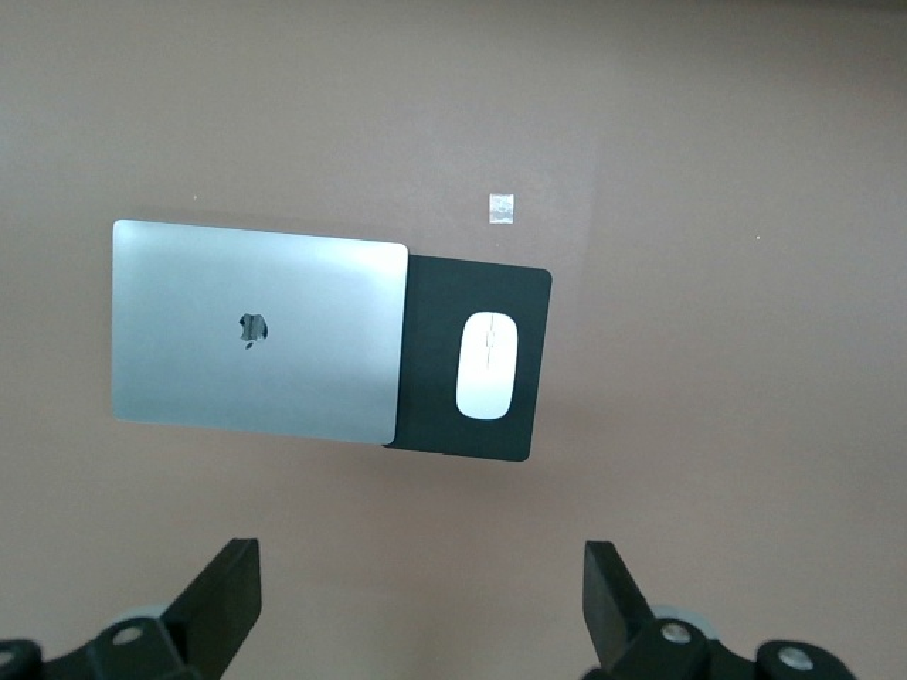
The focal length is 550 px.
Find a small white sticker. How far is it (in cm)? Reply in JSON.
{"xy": [499, 201], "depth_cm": 55.8}
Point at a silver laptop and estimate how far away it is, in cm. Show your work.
Pixel: (260, 332)
Edges: (112, 319), (400, 344)
Size in pixels = sqrt((400 - 112)^2 + (344 - 319)^2) = 289 px
True size ≈ 30.3 cm
Distance = focal length * true size / size in pixels = 550 * 30.3 / 289 = 57.7 cm
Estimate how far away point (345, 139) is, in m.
0.552
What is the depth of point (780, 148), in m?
0.546
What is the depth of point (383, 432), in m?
0.580
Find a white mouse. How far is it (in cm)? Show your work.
Pixel: (486, 371)
Edges: (482, 420), (491, 312)
Size in pixels = sqrt((491 - 482)^2 + (420 - 312)^2) = 108 px
True size ≈ 11.5 cm
Distance = focal length * true size / size in pixels = 550 * 11.5 / 108 = 58.6 cm
